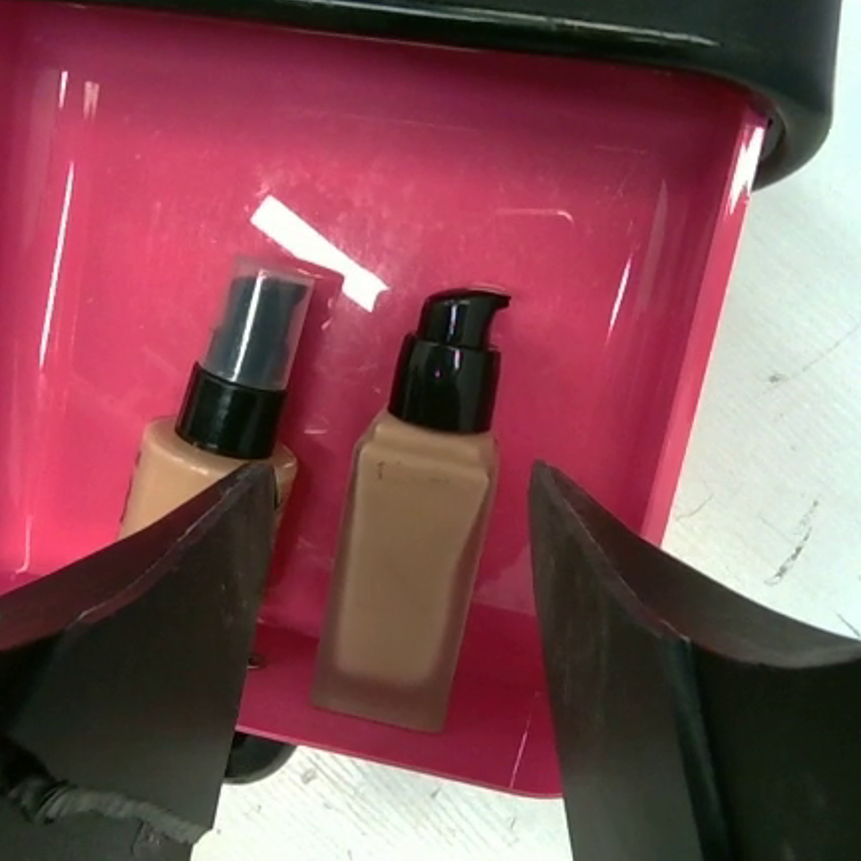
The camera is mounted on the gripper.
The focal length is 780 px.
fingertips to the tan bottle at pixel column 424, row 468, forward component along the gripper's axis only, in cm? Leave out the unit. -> 1.2
